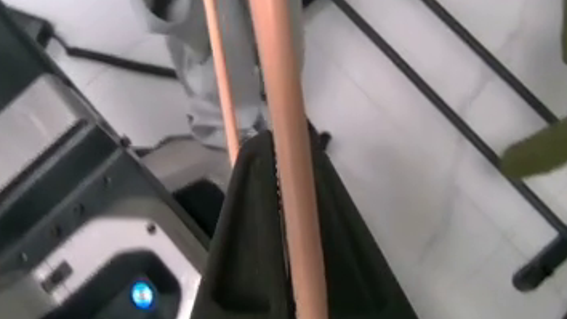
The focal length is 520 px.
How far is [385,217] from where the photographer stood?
3.512 ft

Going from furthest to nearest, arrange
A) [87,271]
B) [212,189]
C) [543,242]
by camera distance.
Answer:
[543,242] → [212,189] → [87,271]

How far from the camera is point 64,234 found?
40.7cm

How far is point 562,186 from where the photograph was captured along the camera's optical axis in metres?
1.082

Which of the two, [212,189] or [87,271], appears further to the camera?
[212,189]

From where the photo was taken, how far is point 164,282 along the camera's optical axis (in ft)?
1.283

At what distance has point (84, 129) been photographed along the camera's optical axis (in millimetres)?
398

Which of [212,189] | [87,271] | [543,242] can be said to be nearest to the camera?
[87,271]

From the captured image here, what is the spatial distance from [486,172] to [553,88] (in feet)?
0.773

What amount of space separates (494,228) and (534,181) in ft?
0.404

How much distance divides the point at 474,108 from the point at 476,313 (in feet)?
1.363

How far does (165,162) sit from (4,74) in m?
0.427

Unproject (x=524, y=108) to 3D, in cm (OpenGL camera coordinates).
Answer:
(49.6, 10.6, -111.7)

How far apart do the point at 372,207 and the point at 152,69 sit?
0.555 meters

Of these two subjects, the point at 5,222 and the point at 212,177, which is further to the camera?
the point at 212,177

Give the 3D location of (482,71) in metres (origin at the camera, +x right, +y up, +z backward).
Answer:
(0.418, 0.186, -1.135)

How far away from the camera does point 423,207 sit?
1.074 metres

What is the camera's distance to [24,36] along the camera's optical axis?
41.7cm

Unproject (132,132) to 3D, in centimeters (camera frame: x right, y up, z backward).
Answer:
(-33.0, 5.9, -109.7)

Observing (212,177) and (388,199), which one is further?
(388,199)

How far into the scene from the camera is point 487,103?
1120mm

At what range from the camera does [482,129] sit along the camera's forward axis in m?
1.108

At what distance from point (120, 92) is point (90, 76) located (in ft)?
0.264
